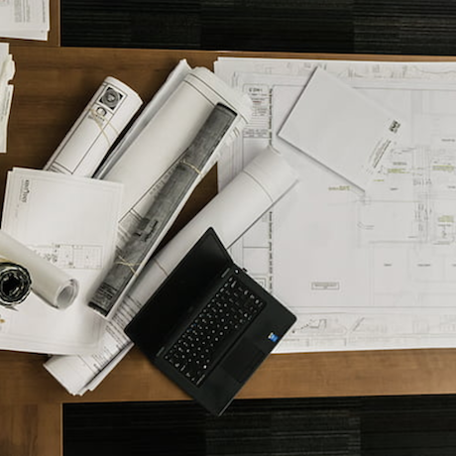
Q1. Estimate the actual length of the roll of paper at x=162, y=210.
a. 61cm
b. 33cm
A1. a

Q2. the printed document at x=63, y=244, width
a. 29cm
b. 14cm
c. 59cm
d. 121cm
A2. a

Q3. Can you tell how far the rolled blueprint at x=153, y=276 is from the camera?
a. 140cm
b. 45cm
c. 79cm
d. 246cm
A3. d

